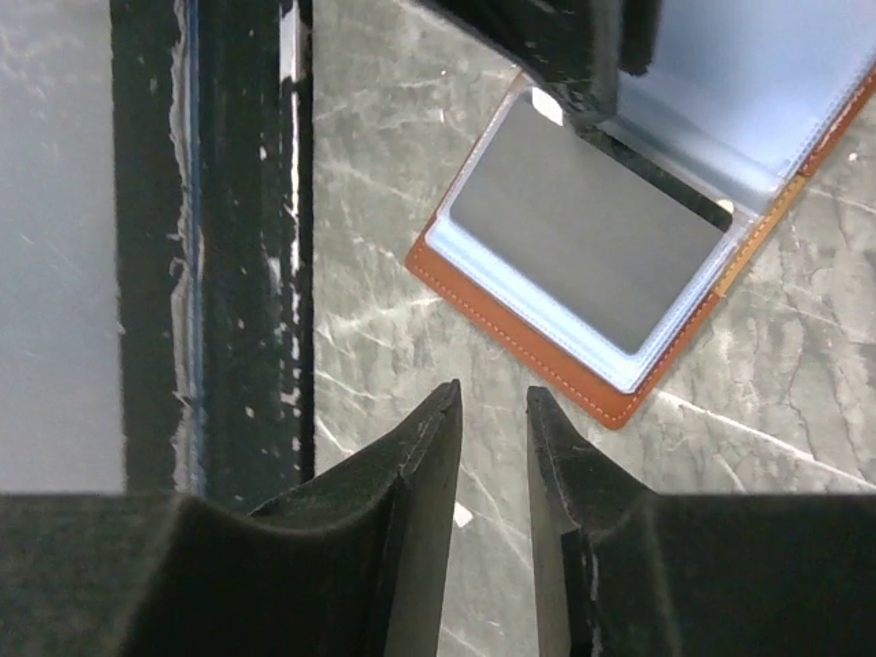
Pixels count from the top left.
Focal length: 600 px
would the dark grey card at [597, 236] be more than 3 cm across
Answer: yes
Need to know how long the dark grey card at [597, 236] is before moving on. I need it in cm.
Answer: 9
I'd like the distance from the camera to the dark grey card at [597, 236]. I need it in cm.
Answer: 20
